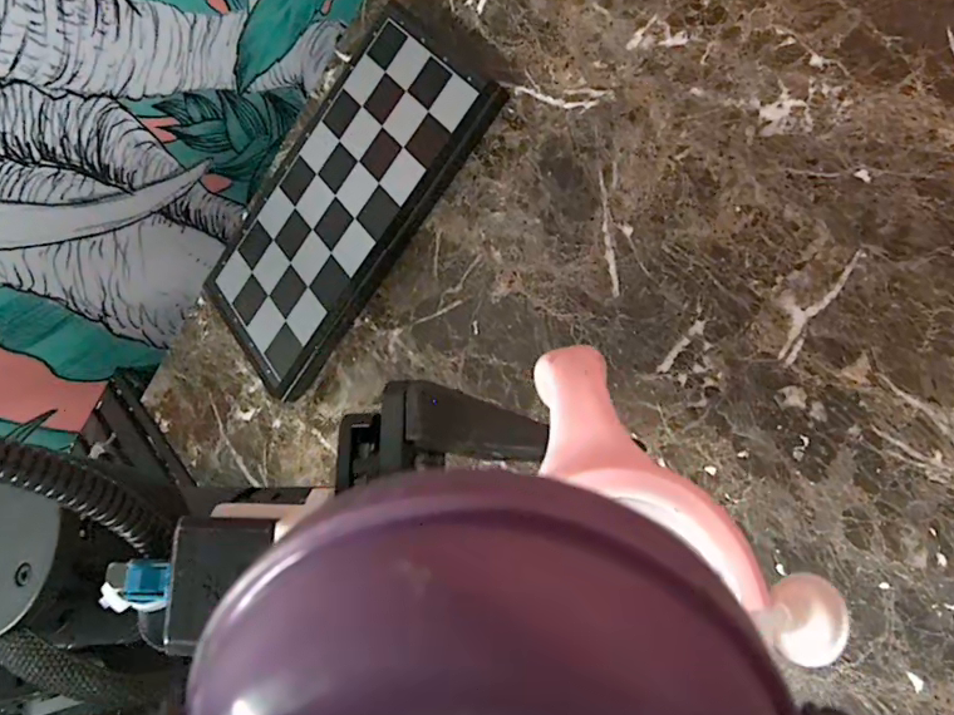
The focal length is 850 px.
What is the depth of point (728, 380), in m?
0.483
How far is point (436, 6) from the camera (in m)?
0.692
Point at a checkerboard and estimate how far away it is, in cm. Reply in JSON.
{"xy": [359, 178], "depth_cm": 65.2}
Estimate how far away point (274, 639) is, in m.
0.080
